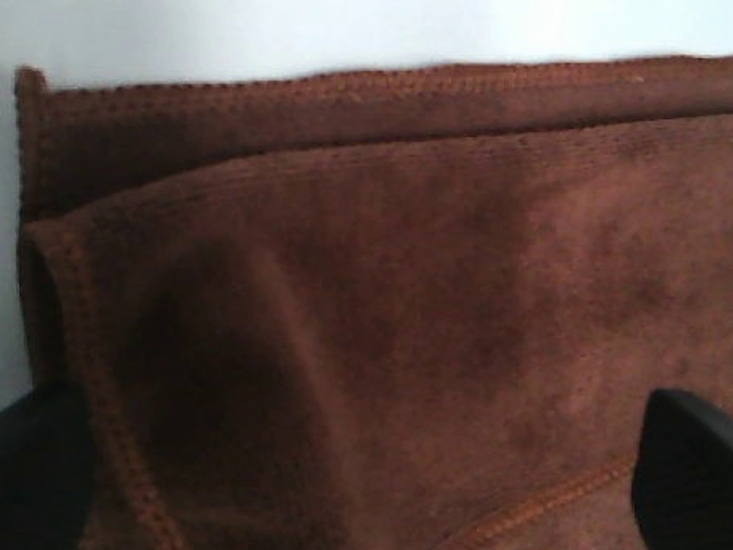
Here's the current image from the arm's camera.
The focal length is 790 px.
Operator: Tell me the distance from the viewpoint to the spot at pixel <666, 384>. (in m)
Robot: 0.206 m or so.
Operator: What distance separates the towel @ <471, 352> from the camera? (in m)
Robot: The camera is 0.171 m from the towel @ <471, 352>.
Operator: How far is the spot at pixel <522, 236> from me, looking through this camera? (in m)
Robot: 0.174 m from the camera.
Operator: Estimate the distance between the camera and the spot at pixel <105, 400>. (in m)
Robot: Approximately 0.130 m.
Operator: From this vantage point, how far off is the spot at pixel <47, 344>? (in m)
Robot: Looks like 0.129 m.
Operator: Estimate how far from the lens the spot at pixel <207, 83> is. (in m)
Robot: 0.140 m or so.
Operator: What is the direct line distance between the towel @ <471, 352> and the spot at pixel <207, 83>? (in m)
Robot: Approximately 0.078 m.
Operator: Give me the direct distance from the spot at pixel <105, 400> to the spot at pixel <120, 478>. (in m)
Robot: Estimated: 0.013 m.
